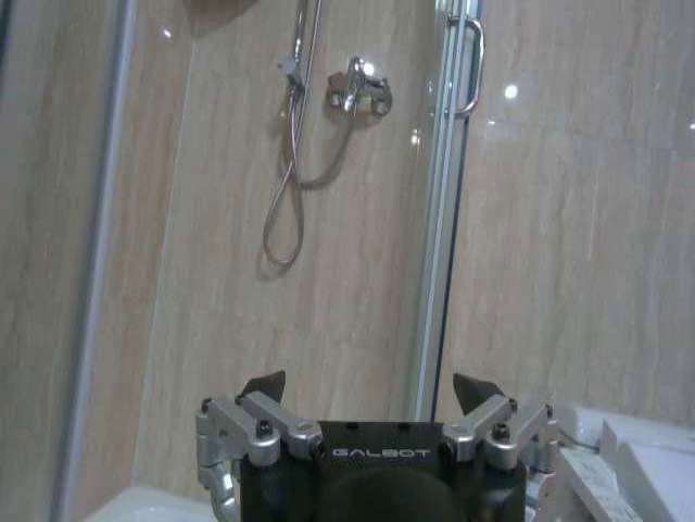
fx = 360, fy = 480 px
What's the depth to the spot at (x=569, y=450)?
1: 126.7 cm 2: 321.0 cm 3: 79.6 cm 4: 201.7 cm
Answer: 3
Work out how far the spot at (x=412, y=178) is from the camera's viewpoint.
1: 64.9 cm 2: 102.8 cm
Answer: 2
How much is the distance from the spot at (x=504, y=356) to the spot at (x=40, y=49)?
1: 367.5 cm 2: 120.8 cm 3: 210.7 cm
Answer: 2
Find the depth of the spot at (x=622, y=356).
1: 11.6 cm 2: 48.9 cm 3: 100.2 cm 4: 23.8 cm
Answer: 3
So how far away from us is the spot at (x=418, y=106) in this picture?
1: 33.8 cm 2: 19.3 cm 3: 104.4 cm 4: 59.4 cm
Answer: 3
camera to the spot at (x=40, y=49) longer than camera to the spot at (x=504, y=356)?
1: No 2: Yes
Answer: 1
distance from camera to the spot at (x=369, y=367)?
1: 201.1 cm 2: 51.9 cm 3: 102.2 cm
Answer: 3
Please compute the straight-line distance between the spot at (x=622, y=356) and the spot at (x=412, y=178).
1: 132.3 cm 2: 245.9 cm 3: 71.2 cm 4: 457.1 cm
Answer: 3
